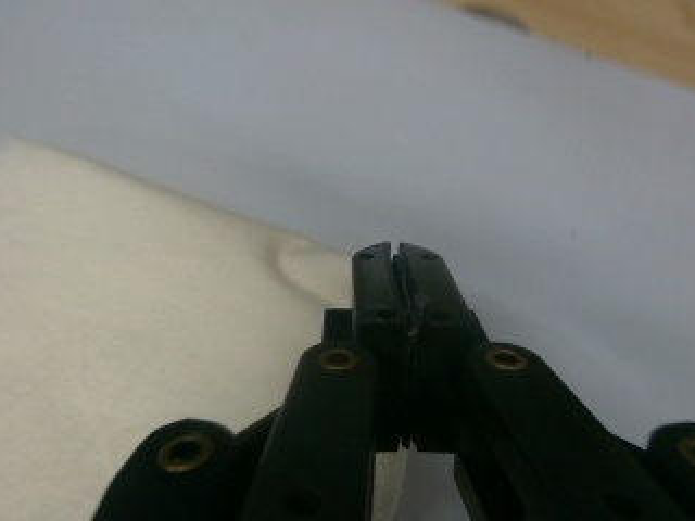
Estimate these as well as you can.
| estimated depth of the spot at 196,224 | 15.8 centimeters |
| the cloth @ 83,326 range from camera | 14.2 centimeters |
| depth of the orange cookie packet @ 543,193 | No orange cookie packet in view |
